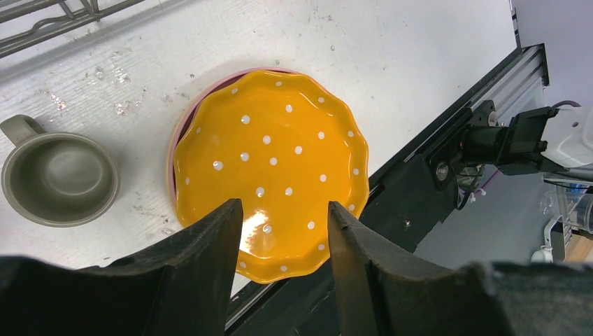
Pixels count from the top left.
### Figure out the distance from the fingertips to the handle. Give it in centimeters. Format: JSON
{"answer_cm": 19.1}

